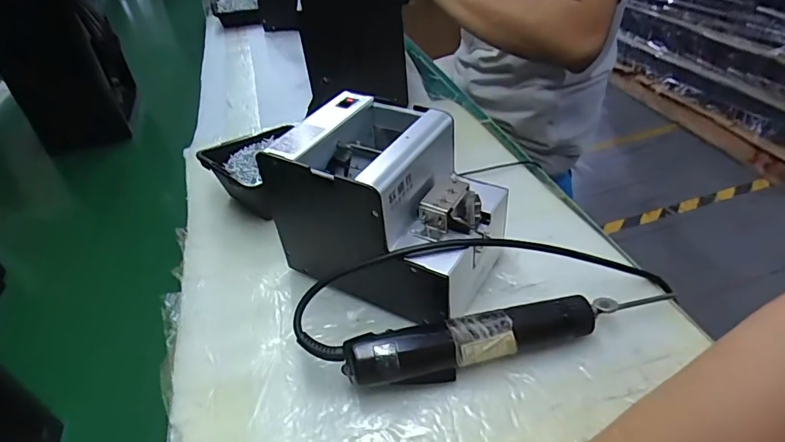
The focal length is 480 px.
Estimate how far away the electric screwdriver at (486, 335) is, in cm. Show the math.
Edge pixels: (345, 360), (673, 297)
Real span parallel to the image plane ~ 26.9 cm
Span in the image = sqrt((673 - 345)**2 + (360 - 297)**2) = 334 px
Distance from the camera = focal length * real span / span in the image = 480 * 26.9 / 334 = 38.7 cm
